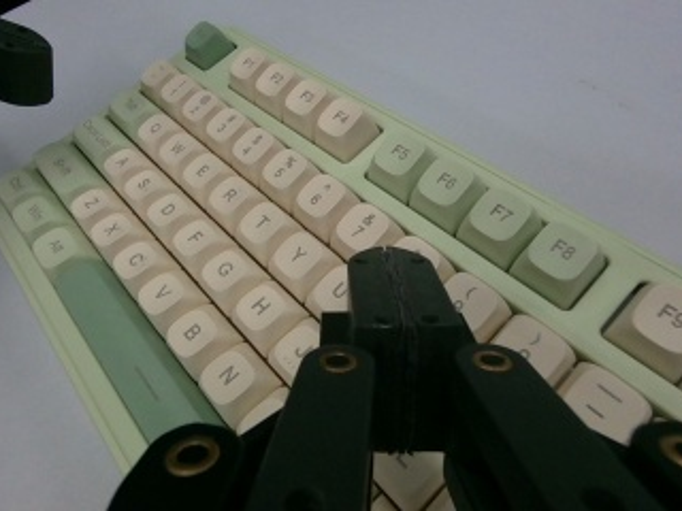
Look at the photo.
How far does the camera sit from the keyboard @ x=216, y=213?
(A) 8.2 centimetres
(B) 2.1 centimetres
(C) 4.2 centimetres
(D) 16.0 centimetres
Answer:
(D) 16.0 centimetres
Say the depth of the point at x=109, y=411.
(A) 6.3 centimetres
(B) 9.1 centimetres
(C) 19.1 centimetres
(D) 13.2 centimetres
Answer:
(D) 13.2 centimetres
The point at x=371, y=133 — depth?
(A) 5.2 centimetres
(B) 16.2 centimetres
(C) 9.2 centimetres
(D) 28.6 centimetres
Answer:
(B) 16.2 centimetres
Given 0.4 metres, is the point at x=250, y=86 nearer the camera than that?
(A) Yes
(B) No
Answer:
(A) Yes
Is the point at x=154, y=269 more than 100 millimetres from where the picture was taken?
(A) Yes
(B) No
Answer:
(A) Yes
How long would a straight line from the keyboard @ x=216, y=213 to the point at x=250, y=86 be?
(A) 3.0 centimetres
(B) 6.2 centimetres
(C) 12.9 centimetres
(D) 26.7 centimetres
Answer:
(B) 6.2 centimetres
